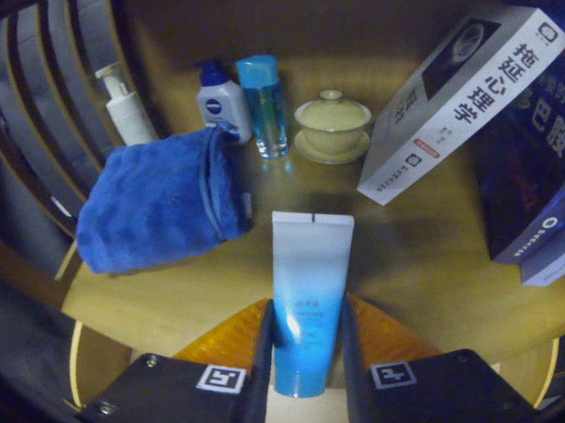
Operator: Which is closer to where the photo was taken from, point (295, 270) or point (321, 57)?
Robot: point (295, 270)
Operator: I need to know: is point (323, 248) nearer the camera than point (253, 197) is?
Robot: yes
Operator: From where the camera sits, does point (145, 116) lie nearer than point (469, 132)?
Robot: no
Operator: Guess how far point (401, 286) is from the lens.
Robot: 0.180 m
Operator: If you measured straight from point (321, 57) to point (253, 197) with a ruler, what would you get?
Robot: 0.204 m
